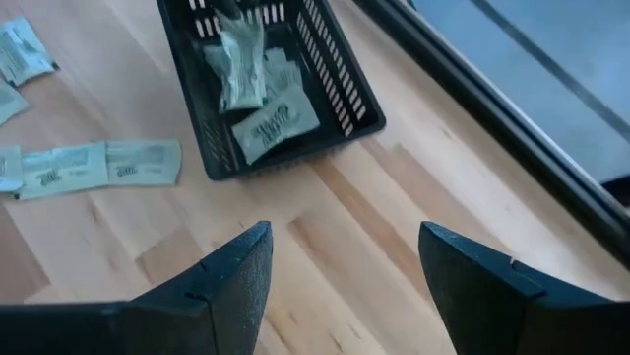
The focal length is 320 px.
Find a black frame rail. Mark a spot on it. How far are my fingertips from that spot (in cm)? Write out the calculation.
Where the fingertips would meet: pixel (351, 232), depth: about 10.9 cm
Black frame rail: pixel (592, 205), depth: about 24.5 cm
Ahead = object depth - fingertip depth = 24.5 - 10.9 = 13.6 cm
Right of the fingertips: about 19.9 cm
Down from the fingertips: about 0.3 cm
Straight-line distance = sqrt(ahead^2 + right^2 + down^2) = sqrt(13.6^2 + 19.9^2 + 0.3^2) = 24.1 cm
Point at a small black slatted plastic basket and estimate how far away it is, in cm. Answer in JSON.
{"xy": [302, 29], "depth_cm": 26.6}
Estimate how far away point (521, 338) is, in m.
0.061
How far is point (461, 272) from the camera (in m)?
0.080
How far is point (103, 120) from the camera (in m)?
0.237
